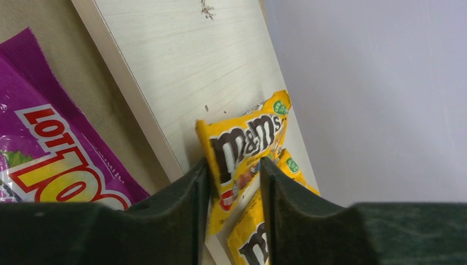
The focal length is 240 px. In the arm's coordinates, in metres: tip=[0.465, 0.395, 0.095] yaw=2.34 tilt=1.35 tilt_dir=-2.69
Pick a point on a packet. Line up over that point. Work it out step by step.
Packet: at (60, 165)
Going straight down, the gripper lands at: (235, 160)
Gap right in the picture ≈ -0.080 m
Gap up in the picture ≈ -0.010 m
Picture right, in the arm's axes = (cos(yaw), sin(yaw)) = (cos(2.34), sin(2.34)) = (-0.696, 0.718)
Picture up, in the arm's axes = (-sin(yaw), cos(yaw)) = (-0.718, -0.696)
Move = gap right · picture right + gap up · picture up = -0.080 · (-0.696, 0.718) + (-0.010) · (-0.718, -0.696) = (0.063, -0.050) m
Goal = tip + move = (0.465, 0.395) + (0.063, -0.050) = (0.528, 0.345) m
Distance to move = √(0.063² + (-0.050)²) = 0.080 m
Lined up before moving (within 0.02 m)? 0.080 ≥ 0.02, so no
